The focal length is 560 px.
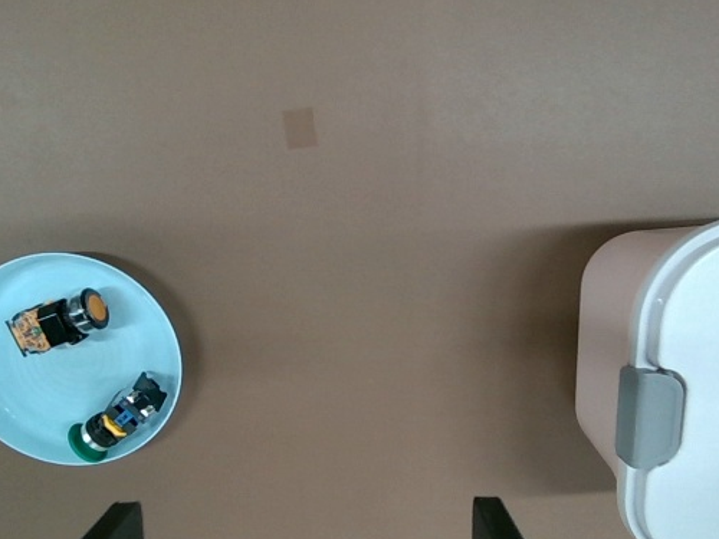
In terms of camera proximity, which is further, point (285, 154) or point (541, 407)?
point (541, 407)

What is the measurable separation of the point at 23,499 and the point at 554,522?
0.498m

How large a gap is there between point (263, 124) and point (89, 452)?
305 millimetres

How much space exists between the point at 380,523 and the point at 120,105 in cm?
43.0

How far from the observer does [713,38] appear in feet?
1.484

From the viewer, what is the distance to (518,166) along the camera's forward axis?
0.461m

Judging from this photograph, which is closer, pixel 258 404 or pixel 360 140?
pixel 360 140

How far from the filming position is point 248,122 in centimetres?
44.1

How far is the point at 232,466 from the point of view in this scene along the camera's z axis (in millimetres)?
495

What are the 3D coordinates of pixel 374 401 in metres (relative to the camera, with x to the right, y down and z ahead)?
(0.013, 0.118, 0.492)

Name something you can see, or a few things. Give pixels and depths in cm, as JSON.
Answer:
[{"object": "orange switch", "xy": [63, 318], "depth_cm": 42.8}]

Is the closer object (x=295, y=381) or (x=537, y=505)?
(x=295, y=381)

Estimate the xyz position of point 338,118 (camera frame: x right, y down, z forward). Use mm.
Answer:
(-17, -118, 444)

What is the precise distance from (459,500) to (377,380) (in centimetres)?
14.7

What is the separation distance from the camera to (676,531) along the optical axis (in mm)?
358

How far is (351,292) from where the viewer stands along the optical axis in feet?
1.547

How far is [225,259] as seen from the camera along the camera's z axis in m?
0.460

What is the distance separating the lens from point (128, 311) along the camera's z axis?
0.459m
